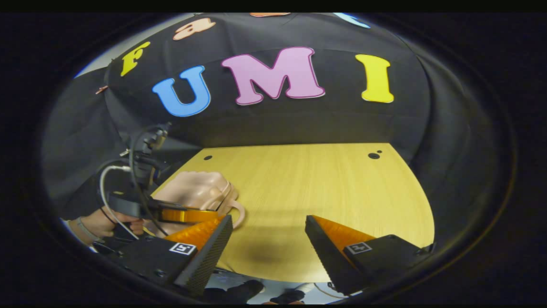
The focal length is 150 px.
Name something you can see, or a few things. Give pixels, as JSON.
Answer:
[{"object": "case", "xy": [197, 190]}]

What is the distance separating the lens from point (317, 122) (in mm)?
630

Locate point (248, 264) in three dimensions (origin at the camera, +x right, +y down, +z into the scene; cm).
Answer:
(-5.8, 30.6, 24.5)

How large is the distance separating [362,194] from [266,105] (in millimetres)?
547

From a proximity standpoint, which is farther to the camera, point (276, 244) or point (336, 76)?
point (336, 76)

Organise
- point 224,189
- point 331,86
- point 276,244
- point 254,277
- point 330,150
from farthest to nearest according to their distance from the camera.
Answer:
point 330,150 → point 331,86 → point 224,189 → point 276,244 → point 254,277

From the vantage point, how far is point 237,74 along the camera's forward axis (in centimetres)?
49.4

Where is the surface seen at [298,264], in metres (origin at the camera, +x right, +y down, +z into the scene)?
(0.065, 0.287, 0.231)

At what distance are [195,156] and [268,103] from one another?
1.918 feet

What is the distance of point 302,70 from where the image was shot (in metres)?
0.459

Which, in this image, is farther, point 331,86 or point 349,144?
point 349,144

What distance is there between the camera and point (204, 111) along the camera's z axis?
2.078 ft

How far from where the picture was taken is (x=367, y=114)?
534 mm

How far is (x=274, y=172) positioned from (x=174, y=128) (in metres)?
0.611

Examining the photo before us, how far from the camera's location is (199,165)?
0.739m

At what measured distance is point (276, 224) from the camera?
359mm

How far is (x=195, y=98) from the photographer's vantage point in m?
0.571

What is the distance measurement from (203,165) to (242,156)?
234mm
